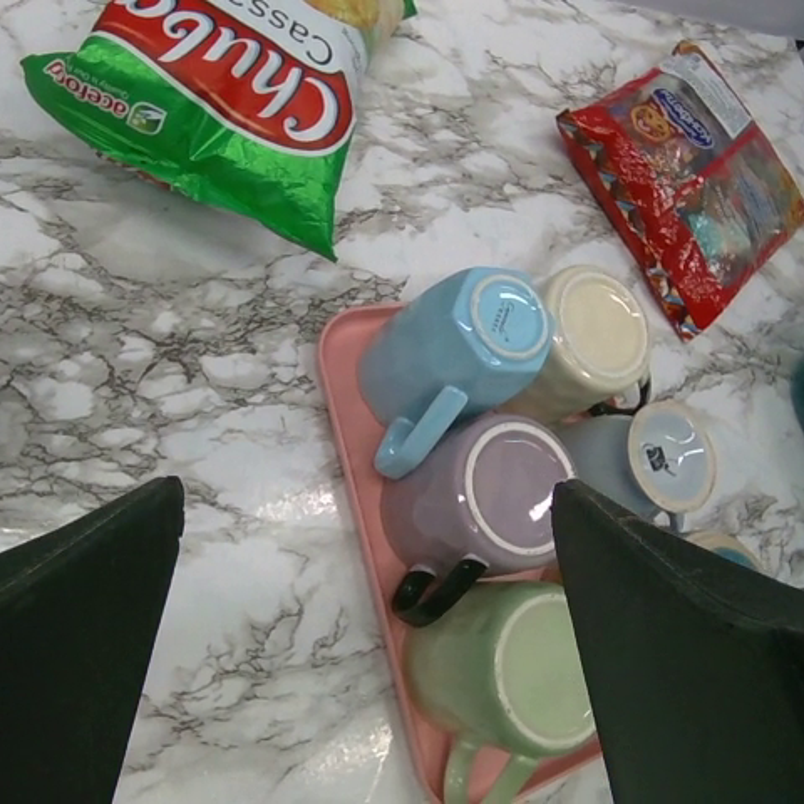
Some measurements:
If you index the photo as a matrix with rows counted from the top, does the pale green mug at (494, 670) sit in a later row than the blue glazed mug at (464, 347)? yes
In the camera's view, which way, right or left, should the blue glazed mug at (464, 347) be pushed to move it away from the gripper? right
